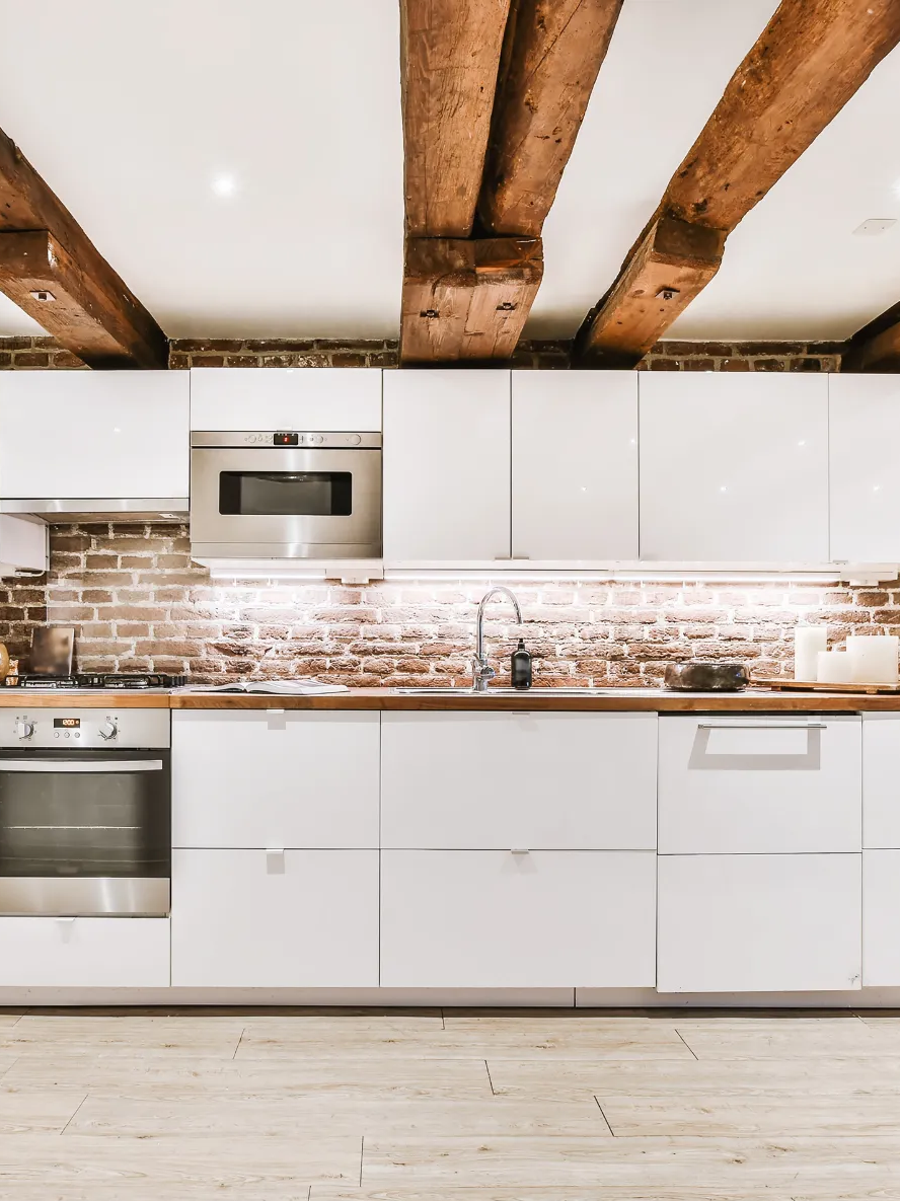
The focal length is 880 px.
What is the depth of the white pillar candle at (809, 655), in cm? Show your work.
Opposite edges: (810, 625), (808, 681)
Physical size ≈ 20.8 cm
Size in pixels = sqrt((810 - 808)^2 + (681 - 625)^2) = 56 px
Distance = focal length * physical size / size in pixels = 880 * 20.8 / 56 = 326.9 cm
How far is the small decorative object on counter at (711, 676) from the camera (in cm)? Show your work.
Opposite edges: (664, 676), (747, 676)
Physical size ≈ 28.1 cm
Size in pixels = 747 - 664 = 83 px
Distance = focal length * physical size / size in pixels = 880 * 28.1 / 83 = 297.9 cm
